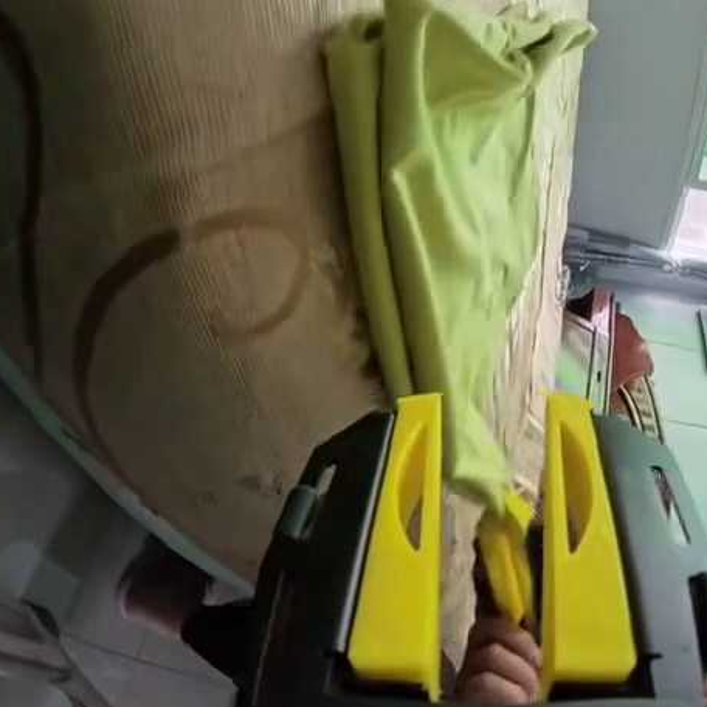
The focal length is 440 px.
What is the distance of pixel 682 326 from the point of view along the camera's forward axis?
7.925 feet

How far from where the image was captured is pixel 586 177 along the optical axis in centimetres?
249.8

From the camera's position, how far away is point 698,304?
2.492 metres

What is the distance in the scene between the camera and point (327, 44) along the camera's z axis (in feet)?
0.572

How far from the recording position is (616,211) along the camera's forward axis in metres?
2.552

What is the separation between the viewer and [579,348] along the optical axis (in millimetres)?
2176

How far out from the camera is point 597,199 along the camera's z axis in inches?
101.02

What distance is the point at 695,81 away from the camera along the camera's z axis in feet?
5.708

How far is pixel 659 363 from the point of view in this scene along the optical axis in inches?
88.89
